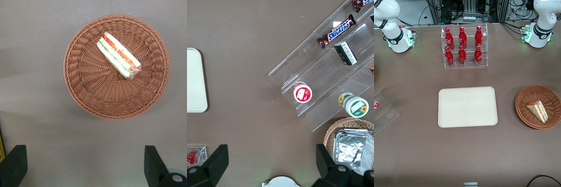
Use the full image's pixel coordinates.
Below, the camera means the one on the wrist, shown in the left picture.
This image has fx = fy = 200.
The nearer to the camera, of the surface at (173,178) and the surface at (71,144), is the surface at (173,178).
The distance separating the surface at (173,178) and the woven basket near (100,94) is roughly 514 millimetres.
The surface at (56,5) lies at a distance from the surface at (71,144) of about 440 millimetres.
Measured from the camera, the woven basket near (100,94) is 616 millimetres away.
Measured in 3D, the distance from the surface at (98,27) to the surface at (38,10) is 187 millimetres.
The surface at (38,10) appears at a camera distance of 570 millimetres.
